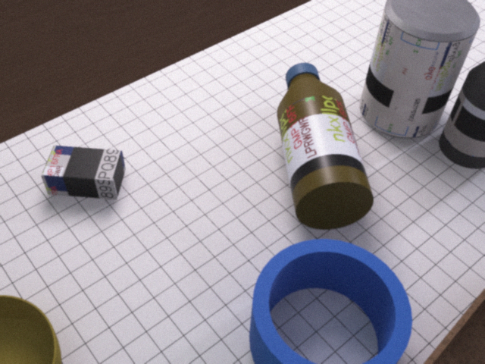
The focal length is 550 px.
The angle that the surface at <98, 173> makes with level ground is 0 deg.
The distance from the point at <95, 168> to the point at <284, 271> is 172 mm.
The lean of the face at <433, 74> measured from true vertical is 0 deg.
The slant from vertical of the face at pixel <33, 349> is 90 deg.
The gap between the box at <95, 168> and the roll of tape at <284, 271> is 142 mm.
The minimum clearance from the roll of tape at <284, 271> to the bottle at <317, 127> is 39 mm.
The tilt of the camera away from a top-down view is 40 deg.
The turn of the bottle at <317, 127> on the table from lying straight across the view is 85 deg.
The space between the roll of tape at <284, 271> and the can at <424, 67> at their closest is 157 mm.
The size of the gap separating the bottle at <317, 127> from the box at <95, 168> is 129 mm.
